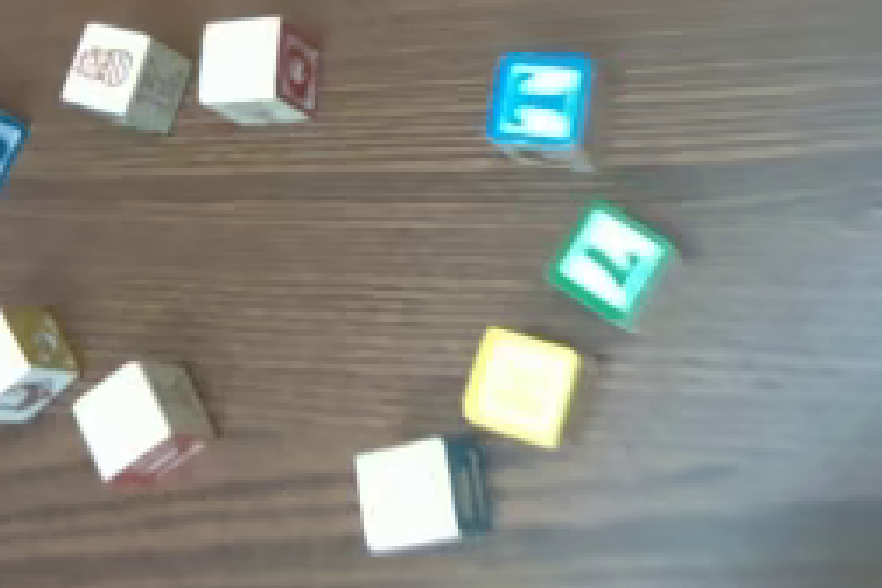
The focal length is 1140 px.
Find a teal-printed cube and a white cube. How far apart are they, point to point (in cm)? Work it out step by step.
Teal-printed cube: pixel (614, 257), depth ≈ 34.4 cm
White cube: pixel (145, 425), depth ≈ 37.9 cm
Offset in the image plane ≈ 16.5 cm
Depth offset = 37.9 - 34.4 = 3.5 cm
Distance = sqrt(offset in the image plane^2 + depth offset^2) = sqrt(16.5^2 + 3.5^2) = 16.9 cm
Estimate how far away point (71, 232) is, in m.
0.442
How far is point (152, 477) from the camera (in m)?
0.404
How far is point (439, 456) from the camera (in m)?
0.347
